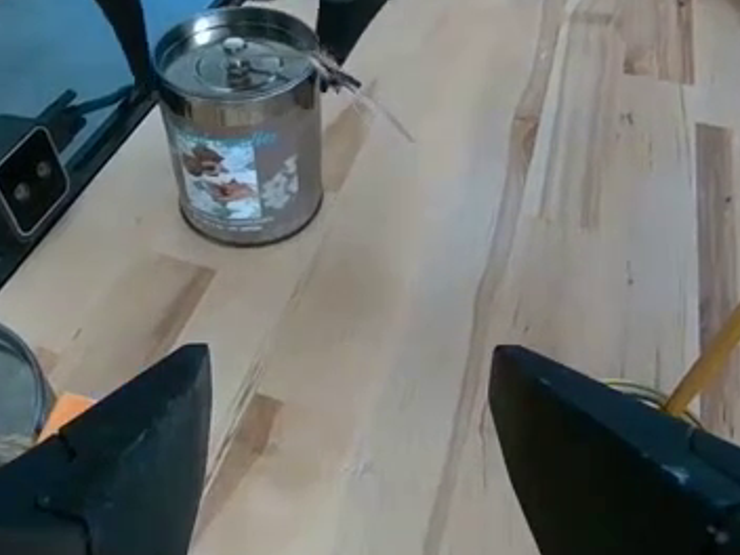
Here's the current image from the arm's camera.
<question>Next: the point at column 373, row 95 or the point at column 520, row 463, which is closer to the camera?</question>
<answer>point at column 520, row 463</answer>
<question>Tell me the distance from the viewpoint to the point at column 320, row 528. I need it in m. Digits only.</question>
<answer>0.253</answer>
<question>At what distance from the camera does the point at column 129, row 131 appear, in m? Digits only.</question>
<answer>0.395</answer>
